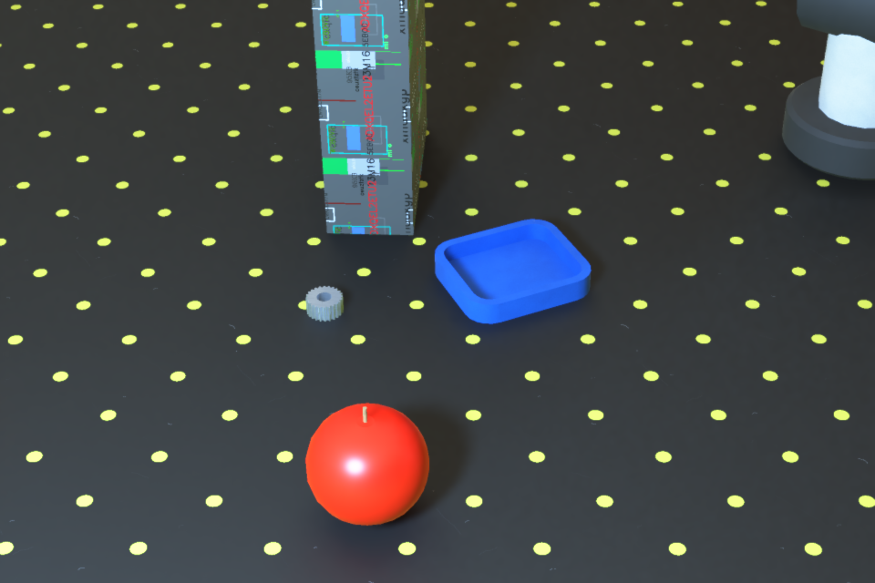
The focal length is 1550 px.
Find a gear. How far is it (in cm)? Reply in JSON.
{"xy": [324, 303], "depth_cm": 108.2}
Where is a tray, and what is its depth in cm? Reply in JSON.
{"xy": [511, 271], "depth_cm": 112.6}
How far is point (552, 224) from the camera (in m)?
1.149
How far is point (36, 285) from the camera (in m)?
1.123
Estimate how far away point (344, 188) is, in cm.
114.6
